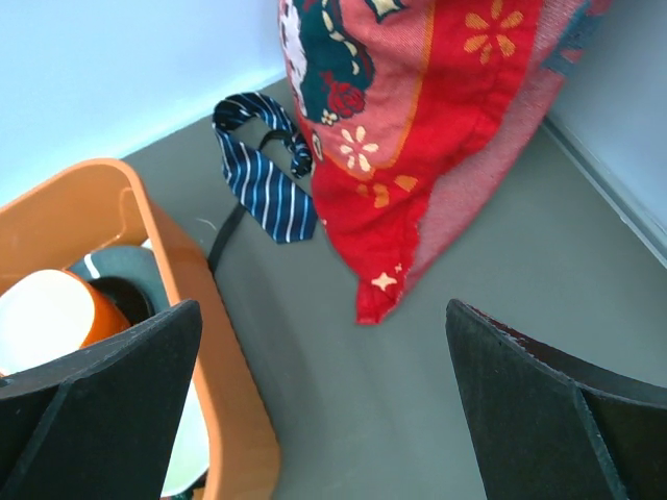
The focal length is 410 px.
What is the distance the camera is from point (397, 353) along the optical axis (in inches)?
16.50

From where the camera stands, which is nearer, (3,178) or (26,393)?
(26,393)

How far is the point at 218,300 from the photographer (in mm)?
469

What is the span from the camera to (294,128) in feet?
1.855

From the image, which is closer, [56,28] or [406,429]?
[406,429]

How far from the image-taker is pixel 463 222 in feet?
1.395

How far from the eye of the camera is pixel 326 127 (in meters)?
0.387

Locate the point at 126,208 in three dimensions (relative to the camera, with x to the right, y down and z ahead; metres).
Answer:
(-0.241, -0.052, 0.474)

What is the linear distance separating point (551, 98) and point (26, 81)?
0.646 metres

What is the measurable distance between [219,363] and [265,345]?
12.3 cm

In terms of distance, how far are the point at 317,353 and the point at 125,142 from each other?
490mm

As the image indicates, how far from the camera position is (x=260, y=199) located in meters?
0.541

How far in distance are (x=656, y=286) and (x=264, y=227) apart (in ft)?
1.396

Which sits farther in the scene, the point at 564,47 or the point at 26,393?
the point at 564,47

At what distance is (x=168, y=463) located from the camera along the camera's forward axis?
0.120 m

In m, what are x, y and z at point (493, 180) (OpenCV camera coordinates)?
(0.159, -0.072, 0.404)

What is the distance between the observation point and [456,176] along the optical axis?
38.6 cm

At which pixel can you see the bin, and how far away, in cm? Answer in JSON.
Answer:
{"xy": [224, 396], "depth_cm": 30.7}
